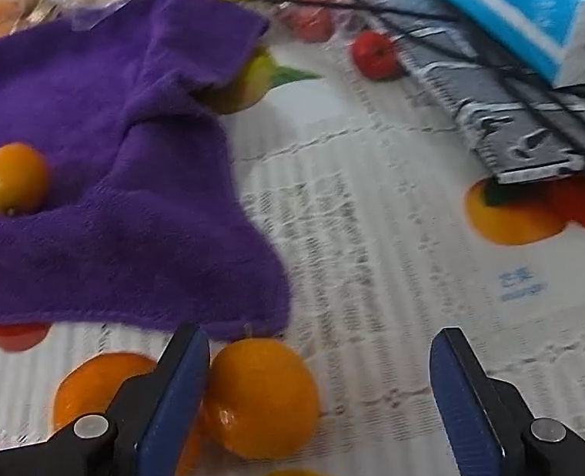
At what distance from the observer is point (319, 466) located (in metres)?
0.123

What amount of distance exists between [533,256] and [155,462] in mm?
141

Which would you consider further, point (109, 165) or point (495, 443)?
point (109, 165)

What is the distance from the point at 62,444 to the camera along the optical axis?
0.227 ft

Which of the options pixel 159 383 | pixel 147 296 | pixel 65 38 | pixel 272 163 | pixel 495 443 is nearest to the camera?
pixel 495 443

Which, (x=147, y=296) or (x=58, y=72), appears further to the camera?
(x=58, y=72)

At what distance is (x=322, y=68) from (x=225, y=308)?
154mm

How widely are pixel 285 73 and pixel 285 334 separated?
0.152m

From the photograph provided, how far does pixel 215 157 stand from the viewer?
188 millimetres

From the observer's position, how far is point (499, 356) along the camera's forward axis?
0.134 m

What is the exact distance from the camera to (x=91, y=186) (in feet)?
0.659

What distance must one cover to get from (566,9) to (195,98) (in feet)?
0.555

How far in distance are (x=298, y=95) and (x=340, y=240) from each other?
9.3 centimetres

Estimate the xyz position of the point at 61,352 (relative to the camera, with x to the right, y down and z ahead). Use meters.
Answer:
(-0.084, 0.042, 0.155)

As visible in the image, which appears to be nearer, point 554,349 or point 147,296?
point 554,349

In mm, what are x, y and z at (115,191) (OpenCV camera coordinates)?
(-57, -14, 145)

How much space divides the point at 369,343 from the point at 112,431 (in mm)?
90

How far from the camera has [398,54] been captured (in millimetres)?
234

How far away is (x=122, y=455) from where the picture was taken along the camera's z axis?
0.070 m

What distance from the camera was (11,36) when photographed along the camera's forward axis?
275 mm

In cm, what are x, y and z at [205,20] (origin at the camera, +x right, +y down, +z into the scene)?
(-5.2, -12.6, 25.3)

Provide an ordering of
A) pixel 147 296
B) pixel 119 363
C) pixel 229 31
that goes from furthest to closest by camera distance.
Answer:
pixel 229 31
pixel 147 296
pixel 119 363

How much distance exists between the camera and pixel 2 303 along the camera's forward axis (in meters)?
0.155
